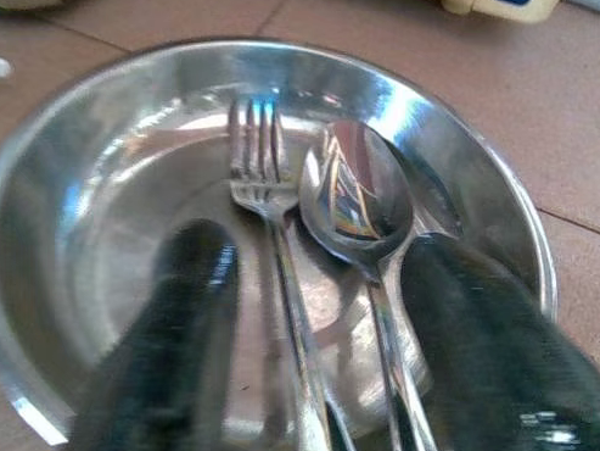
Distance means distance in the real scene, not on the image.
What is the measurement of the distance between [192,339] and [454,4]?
28.2 centimetres

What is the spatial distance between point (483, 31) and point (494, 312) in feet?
0.859

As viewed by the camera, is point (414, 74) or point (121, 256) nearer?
point (121, 256)

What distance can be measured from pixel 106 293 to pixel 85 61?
117 millimetres

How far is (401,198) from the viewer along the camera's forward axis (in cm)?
18.3

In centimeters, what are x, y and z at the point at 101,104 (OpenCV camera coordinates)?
(-6.9, -4.2, 16.7)

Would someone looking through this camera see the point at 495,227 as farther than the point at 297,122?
No

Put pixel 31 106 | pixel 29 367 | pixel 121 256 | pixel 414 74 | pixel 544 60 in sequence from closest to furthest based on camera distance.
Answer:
pixel 29 367 < pixel 121 256 < pixel 31 106 < pixel 414 74 < pixel 544 60

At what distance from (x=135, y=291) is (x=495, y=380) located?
116 mm

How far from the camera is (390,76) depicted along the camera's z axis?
0.192m

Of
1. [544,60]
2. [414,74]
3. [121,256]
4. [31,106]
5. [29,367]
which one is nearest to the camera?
[29,367]

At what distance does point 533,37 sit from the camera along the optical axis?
0.295m

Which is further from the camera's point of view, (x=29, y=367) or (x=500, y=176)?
(x=500, y=176)

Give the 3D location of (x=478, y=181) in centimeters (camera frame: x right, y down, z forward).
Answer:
(6.5, -1.6, 17.9)

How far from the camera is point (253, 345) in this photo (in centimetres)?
14.9

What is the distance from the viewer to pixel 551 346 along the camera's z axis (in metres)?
0.065

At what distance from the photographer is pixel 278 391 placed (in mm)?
140

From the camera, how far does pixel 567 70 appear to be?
0.923 feet

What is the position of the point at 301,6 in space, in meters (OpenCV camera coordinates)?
(0.000, -0.120, 0.268)

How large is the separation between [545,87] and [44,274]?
10.23 inches

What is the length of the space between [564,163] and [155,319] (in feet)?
0.729

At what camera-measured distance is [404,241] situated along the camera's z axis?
0.176m

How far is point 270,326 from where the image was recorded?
154 mm
